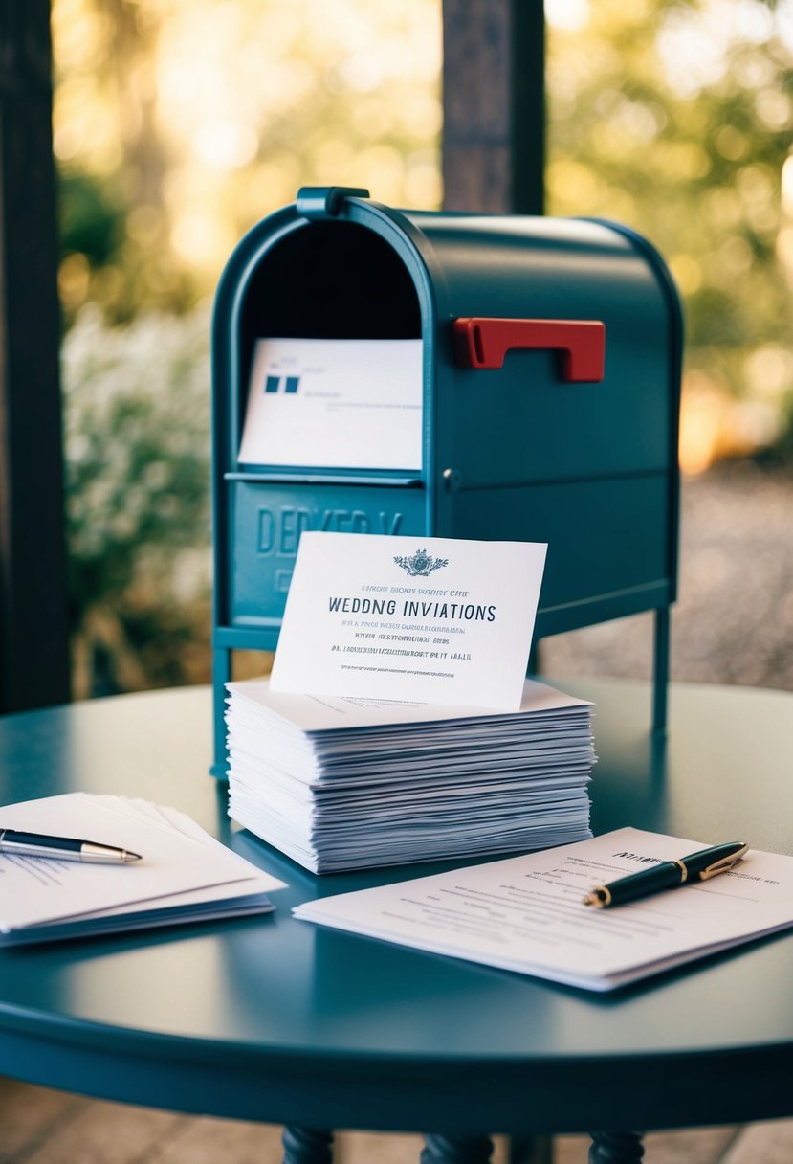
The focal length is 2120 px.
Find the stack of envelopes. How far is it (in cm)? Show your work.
Location: (407, 774)
Opposite edges: (230, 774), (588, 777)
Size in pixels = √((588 - 230)² + (777 - 774)²) = 358 px
Actual size ≈ 22.8 cm
Depth = focal length · actual size / size in pixels = 2120 · 22.8 / 358 = 135.0 cm
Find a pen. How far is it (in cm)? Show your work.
Location: (668, 876)
Opposite edges: (583, 904), (748, 847)
Size in pixels = √((748 - 583)² + (904 - 847)²) = 175 px
Actual size ≈ 10.4 cm
Depth = focal length · actual size / size in pixels = 2120 · 10.4 / 175 = 126.0 cm
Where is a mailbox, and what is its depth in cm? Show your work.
Location: (487, 406)
Opposite edges: (213, 373), (673, 435)
Size in pixels = √((673 - 213)² + (435 - 373)²) = 464 px
Actual size ≈ 34.7 cm
Depth = focal length · actual size / size in pixels = 2120 · 34.7 / 464 = 158.5 cm
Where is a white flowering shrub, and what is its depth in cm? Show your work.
Location: (139, 500)
Opposite edges: (139, 318), (139, 684)
Size in pixels = 684 - 318 = 366 px
Actual size ≈ 65.6 cm
Depth = focal length · actual size / size in pixels = 2120 · 65.6 / 366 = 380.0 cm
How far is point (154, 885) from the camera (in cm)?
125.4
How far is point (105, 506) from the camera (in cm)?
370.0
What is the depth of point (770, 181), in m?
3.652
